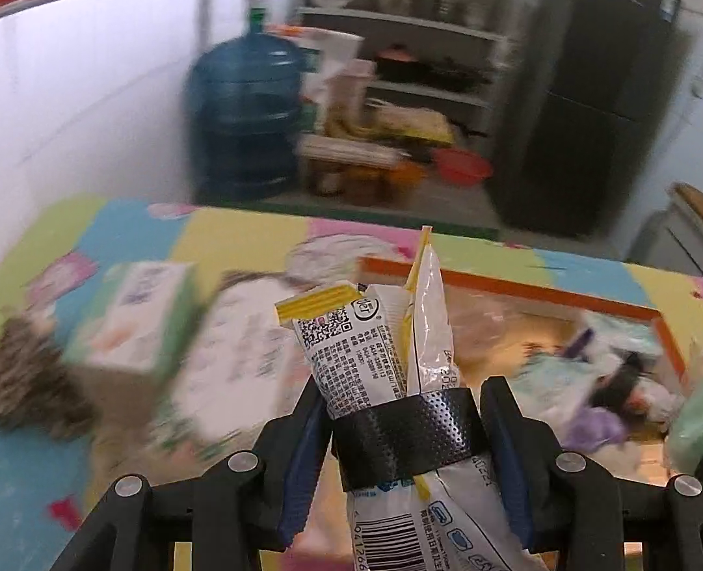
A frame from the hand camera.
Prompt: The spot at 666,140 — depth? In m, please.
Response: ~1.480 m.

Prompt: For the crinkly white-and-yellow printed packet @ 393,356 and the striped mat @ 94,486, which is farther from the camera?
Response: The striped mat.

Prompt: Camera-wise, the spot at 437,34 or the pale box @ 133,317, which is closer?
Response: The pale box @ 133,317.

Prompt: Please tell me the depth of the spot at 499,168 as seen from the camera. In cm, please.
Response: ~203.5 cm.

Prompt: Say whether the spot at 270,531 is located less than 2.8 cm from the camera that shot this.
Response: No.

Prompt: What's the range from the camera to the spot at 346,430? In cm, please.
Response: ~9.9 cm.

